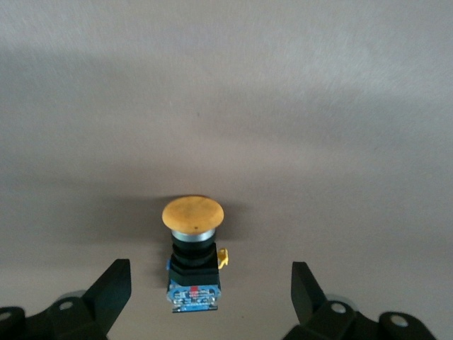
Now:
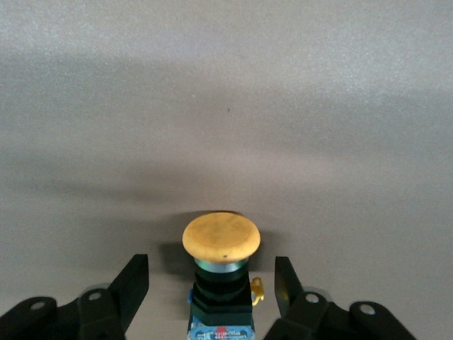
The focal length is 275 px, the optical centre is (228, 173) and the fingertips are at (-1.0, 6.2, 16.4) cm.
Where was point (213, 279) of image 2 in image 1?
[186, 247]
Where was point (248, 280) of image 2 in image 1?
[215, 249]
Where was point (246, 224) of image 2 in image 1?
[213, 204]
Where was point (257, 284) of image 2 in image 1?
[223, 253]
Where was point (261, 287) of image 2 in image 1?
[225, 255]
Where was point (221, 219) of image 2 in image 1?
[192, 201]
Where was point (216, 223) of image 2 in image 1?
[189, 204]
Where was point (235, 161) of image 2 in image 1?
[204, 155]
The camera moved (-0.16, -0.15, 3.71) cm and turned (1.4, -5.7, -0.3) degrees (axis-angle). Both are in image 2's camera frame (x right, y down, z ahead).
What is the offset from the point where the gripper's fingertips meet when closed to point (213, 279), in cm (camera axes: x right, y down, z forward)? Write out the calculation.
In image 1: (186, 247)
Lens distortion: small
Corrected for the turn = (186, 247) rotated by (-1.4, 5.7, 0.3) degrees = (213, 253)
Parallax in y = 253 − 279 = -26 px
Pixels from centre = 253 − 173 = 80 px
Depth = (focal length × move down − pixels from centre × move ahead) ÷ parallax = (275 × (-0.15) − 80 × 3.71) ÷ (-26) = (-41.25 − 296.8) ÷ (-26) = -338.05 ÷ (-26) = 13.0 cm
Right of the camera = (x − centre x) × depth ÷ focal length = (213 − 228) × 13.0 ÷ 275 = -0.7 cm
Down from the camera = (y − centre y) × depth ÷ focal length = (279 − 173) × 13.0 ÷ 275 = 5.0 cm
From the fingertips = (right, down, depth) − fingertips = (-0.7, 5.0, 13.0) − (-1.0, 6.2, 16.4) = (0.3, -1.2, -3.4) cm
Would the fingertips close on that exact spot? maybe
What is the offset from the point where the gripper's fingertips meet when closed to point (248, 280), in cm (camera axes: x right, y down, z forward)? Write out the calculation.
In image 1: (215, 249)
Lens distortion: small
Corrected for the turn = (215, 249) rotated by (-1.4, 5.7, 0.3) degrees = (242, 256)
Parallax in y = 256 − 280 = -24 px
Pixels from centre = 256 − 173 = 83 px
Depth = (focal length × move down − pixels from centre × move ahead) ÷ parallax = (275 × (-0.15) − 83 × 3.71) ÷ (-24) = (-41.25 − 307.93) ÷ (-24) = -349.18 ÷ (-24) = 14.5 cm
Right of the camera = (x − centre x) × depth ÷ focal length = (248 − 228) × 14.5 ÷ 275 = 1.1 cm
Down from the camera = (y − centre y) × depth ÷ focal length = (280 − 173) × 14.5 ÷ 275 = 5.6 cm
From the fingertips = (right, down, depth) − fingertips = (1.1, 5.6, 14.5) − (-1.0, 6.2, 16.4) = (2.1, -0.6, -1.9) cm
Would the fingertips close on that exact spot? maybe
